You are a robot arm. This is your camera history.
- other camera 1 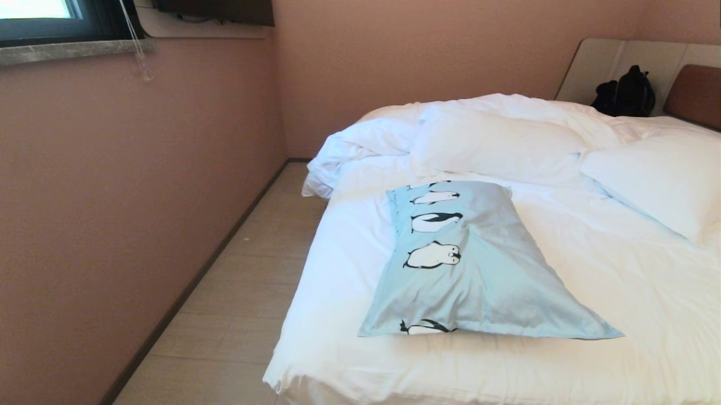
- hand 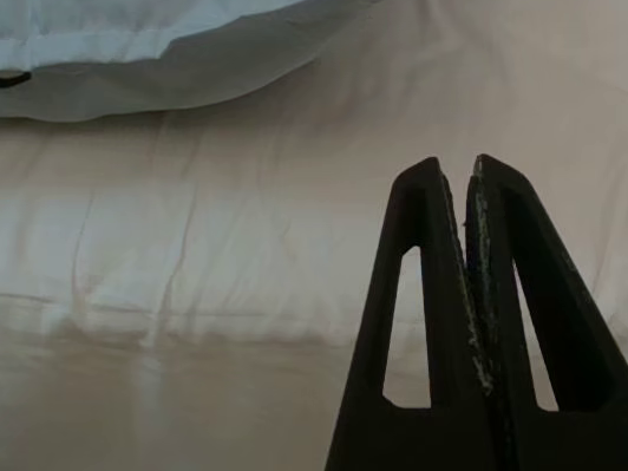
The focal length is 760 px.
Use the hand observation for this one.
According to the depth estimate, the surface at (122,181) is 422 mm from the camera.
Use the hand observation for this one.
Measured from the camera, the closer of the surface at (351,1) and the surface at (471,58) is the surface at (351,1).
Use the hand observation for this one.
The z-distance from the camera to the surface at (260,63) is 346 mm.
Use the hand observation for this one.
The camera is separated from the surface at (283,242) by 390 mm.
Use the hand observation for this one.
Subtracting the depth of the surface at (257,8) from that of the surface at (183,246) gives 105 mm.
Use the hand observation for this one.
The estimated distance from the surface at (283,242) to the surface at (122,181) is 98 mm.
